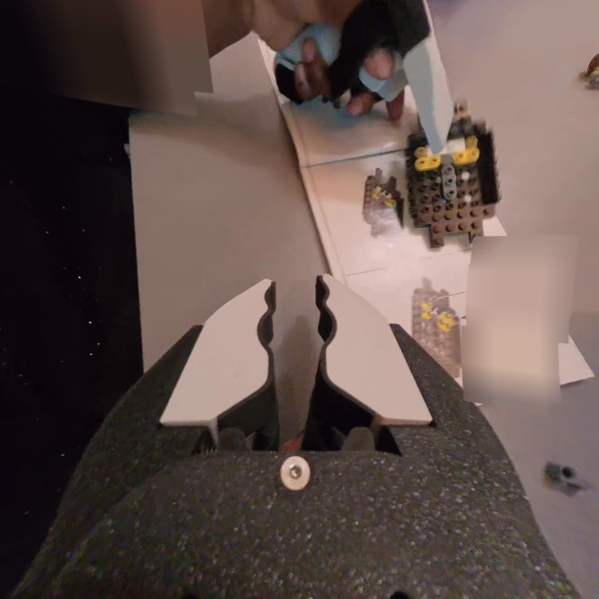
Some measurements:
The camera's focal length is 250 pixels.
Taking depth into account, what's the distance between pixel 507,223 and pixel 419,80 (cm)? Number only. 11.5
Estimate the camera's range to pixel 48,505. Answer in cm. Number only. 13.1
Camera-to-pixel 419,80 range (cm)? Number only. 14.1
camera to pixel 169,329 distance pls
Answer in cm. Number only. 16.0
What's the range from the camera to pixel 164,255 (cm)? Number only. 17.8
What's the camera's distance to pixel 507,223 (cm)? Number only. 18.3
